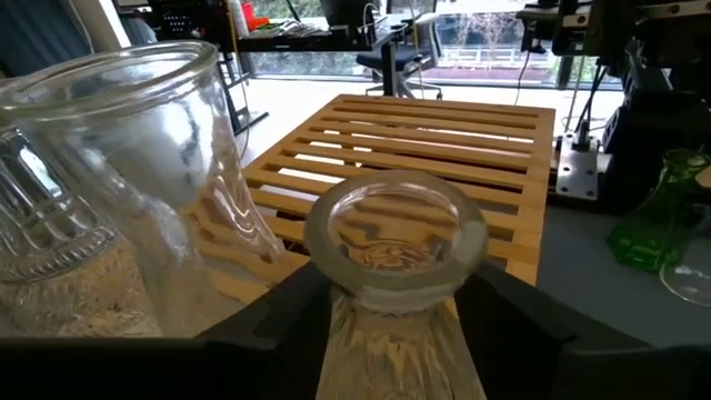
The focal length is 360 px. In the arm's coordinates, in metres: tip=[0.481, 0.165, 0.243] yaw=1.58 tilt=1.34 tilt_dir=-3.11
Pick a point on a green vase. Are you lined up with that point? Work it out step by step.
Green vase: pixel (650, 237)
Spot straight below the gripper: (391, 266)
Gap right in the image ≈ 0.292 m
Gap up in the image ≈ 0.226 m
Image right, in the arm's axes = (cos(yaw), sin(yaw)) = (cos(1.58), sin(1.58)) = (-0.009, 1.000)
Image up, in the arm's axes = (-sin(yaw), cos(yaw)) = (-1.000, -0.009)
Move = gap right * image right + gap up * image up = 0.292 * (-0.009, 1.000) + 0.226 * (-1.000, -0.009) = (-0.229, 0.290) m
Target = tip + move = (0.481, 0.165) + (-0.229, 0.290) = (0.252, 0.455) m
Distance to move = sqrt((-0.229)^2 + 0.290^2) = 0.370 m
Lined up (within 0.02 m)? 0.370 >= 0.02, so no
